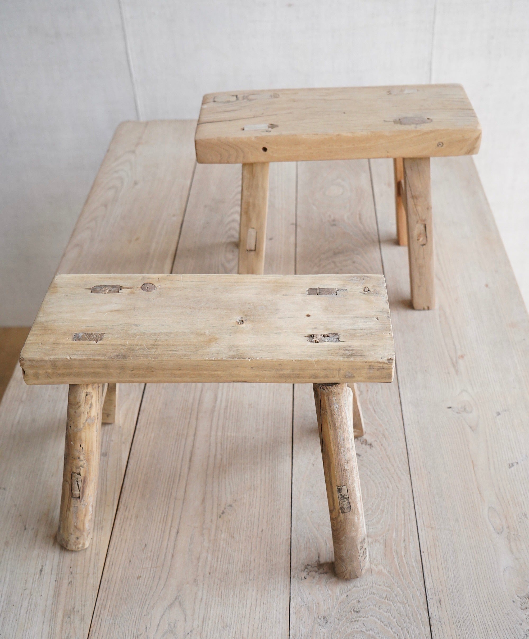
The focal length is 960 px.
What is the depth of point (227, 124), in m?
1.366
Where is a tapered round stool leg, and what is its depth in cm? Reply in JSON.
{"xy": [342, 480], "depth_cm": 108.2}
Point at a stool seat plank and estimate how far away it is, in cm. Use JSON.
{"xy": [209, 328], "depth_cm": 107.5}
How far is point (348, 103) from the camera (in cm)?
140.4
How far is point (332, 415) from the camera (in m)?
1.080
